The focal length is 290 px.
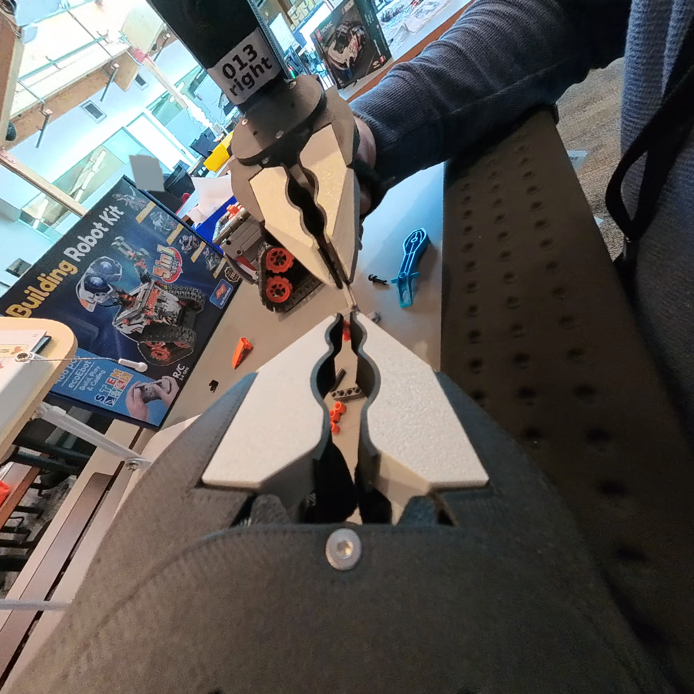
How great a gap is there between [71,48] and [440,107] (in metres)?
7.29

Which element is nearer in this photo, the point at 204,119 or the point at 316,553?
the point at 316,553

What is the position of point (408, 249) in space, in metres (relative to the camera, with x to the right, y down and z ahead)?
(0.063, -0.100, 0.300)

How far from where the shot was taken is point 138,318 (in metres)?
0.43

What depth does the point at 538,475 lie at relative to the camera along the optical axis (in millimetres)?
65

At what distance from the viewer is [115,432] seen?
542mm

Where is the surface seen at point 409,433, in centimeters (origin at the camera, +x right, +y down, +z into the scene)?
(1.6, 2.2, 7.4)

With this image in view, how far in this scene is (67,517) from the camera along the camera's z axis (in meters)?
0.47

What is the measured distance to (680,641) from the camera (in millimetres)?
90

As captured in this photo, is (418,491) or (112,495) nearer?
(418,491)

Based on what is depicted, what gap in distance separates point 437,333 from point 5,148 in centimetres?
773.9

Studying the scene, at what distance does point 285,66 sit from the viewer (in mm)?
200

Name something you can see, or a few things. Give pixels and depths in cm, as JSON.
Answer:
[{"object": "kit box", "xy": [112, 300], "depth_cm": 41.1}, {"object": "black perforated mat", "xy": [526, 300], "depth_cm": 18.0}, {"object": "tracked model", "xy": [278, 270], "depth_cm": 37.1}]

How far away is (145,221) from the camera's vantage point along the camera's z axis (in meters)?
0.46

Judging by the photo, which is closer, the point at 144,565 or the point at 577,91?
the point at 144,565

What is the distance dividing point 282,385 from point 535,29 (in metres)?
0.34

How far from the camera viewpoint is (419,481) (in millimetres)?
64

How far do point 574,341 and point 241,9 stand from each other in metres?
0.25
